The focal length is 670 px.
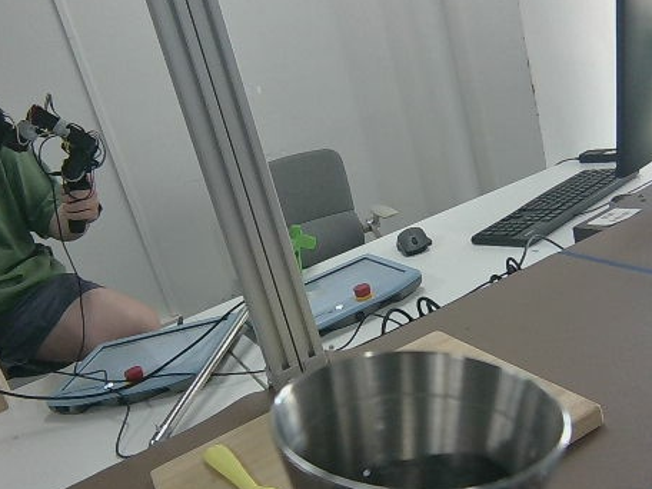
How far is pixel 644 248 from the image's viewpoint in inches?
32.62

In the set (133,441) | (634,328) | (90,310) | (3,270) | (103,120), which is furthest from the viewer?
(103,120)

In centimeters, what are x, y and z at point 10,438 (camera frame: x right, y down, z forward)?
(-50.8, 31.3, 108.6)

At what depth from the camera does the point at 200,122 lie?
2.144 ft

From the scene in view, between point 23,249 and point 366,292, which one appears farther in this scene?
point 23,249

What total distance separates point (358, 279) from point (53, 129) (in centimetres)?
60.9

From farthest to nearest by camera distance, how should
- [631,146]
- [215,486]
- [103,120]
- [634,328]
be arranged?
[103,120] → [631,146] → [634,328] → [215,486]

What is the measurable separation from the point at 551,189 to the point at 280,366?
1016 mm

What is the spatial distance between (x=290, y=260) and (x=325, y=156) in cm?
180.4

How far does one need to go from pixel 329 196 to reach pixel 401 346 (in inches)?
68.86

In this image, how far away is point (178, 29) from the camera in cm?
63.3

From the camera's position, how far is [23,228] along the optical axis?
1.666m

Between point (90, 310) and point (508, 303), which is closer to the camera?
point (508, 303)

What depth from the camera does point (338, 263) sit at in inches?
55.00

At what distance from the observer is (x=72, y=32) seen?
7.976 feet

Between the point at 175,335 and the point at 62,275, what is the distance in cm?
51.7

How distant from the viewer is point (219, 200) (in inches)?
26.42

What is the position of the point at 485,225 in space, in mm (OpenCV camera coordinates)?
(351, -43, 1450)

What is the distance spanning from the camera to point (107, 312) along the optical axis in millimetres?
1467

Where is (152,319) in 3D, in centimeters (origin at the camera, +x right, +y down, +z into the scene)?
(-37.8, 16.4, 146.4)

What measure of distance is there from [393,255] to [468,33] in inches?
59.20

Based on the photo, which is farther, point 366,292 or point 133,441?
point 366,292

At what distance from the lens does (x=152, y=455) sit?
677mm
